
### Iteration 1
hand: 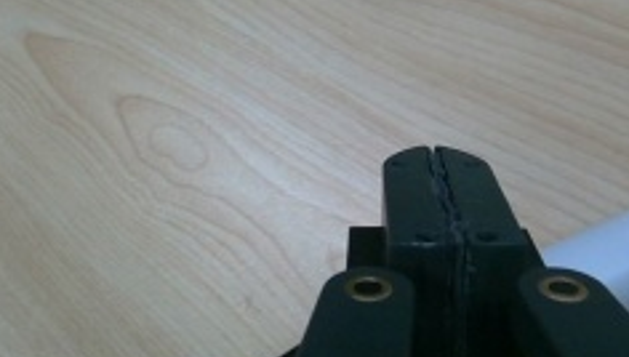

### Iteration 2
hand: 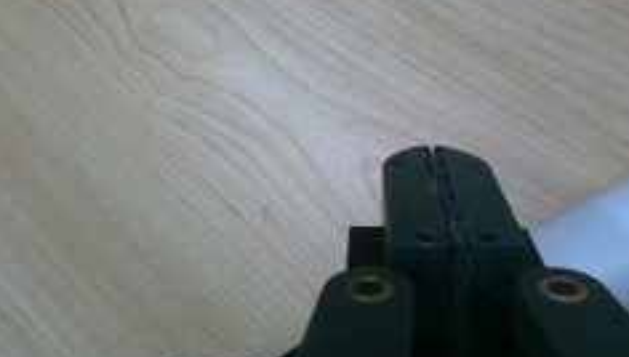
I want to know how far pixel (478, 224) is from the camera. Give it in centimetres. 8.0 centimeters
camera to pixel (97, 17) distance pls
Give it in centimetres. 17.2 centimeters
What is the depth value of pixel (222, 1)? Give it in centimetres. 16.5 centimeters
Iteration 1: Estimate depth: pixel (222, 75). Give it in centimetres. 20.6 centimeters
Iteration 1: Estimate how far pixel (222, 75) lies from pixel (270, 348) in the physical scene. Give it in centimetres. 9.6 centimeters
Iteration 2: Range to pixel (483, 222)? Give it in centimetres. 8.0 centimeters
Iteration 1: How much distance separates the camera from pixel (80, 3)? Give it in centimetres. 23.8 centimeters
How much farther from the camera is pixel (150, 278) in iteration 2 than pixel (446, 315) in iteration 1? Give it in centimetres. 6.2 centimeters
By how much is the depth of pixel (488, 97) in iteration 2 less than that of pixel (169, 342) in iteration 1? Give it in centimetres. 2.6 centimeters
